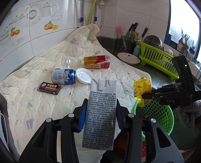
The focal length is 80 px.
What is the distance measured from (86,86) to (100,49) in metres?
0.326

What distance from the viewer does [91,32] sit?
426 mm

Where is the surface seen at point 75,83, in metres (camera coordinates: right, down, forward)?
(-0.115, 0.014, 0.337)

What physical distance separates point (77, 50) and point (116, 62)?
257mm

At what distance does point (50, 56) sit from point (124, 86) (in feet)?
1.491

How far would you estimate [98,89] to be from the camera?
11.1 cm

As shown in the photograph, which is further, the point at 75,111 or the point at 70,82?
the point at 70,82

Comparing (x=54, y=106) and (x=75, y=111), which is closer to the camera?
(x=75, y=111)

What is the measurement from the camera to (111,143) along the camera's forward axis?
2.91 inches

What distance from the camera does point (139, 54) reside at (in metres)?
0.594

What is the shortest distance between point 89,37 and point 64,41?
179mm

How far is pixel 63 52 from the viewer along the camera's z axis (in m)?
0.428

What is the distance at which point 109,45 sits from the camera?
706 mm

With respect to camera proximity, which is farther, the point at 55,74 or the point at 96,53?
the point at 96,53

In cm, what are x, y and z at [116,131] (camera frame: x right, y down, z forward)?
(4.6, 15.9, 20.3)

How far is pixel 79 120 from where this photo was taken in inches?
2.75

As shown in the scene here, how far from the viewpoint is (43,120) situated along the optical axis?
190 mm
